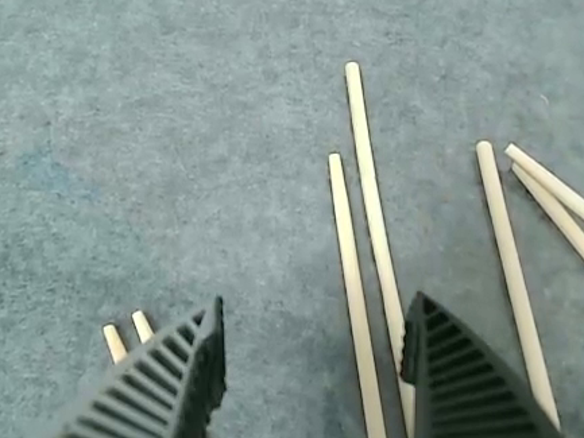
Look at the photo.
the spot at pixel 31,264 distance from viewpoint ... 21.3 centimeters.
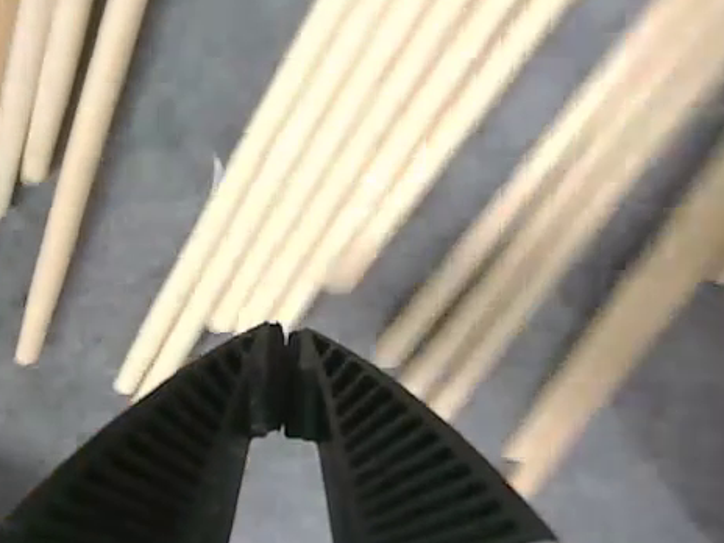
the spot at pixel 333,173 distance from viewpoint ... 13.9 centimeters.
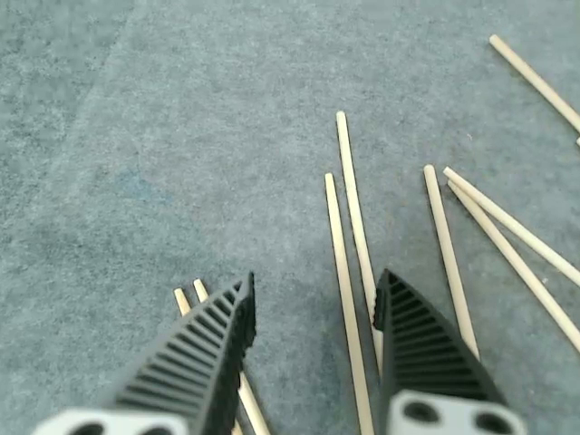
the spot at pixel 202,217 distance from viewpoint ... 22.5 centimeters.
